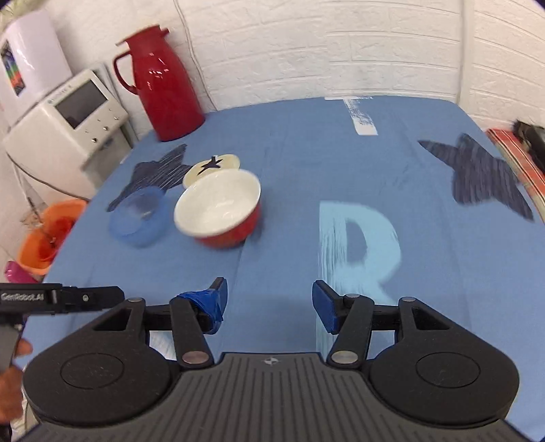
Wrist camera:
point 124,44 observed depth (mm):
488
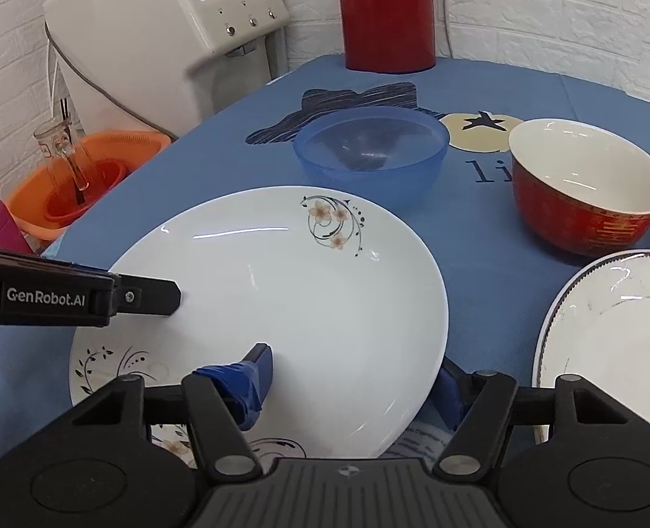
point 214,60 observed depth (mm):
511
